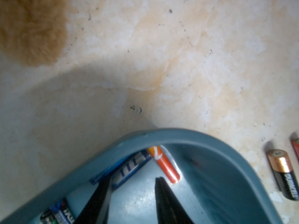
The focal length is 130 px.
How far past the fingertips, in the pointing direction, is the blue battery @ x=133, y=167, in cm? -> About 1.2 cm, forward only.
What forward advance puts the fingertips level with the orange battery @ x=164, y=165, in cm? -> Close to 1.6 cm.
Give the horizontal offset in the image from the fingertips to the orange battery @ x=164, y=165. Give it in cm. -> About 2.4 cm right, I think.
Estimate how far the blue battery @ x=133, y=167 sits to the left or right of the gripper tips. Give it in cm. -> Just about 0.3 cm left.
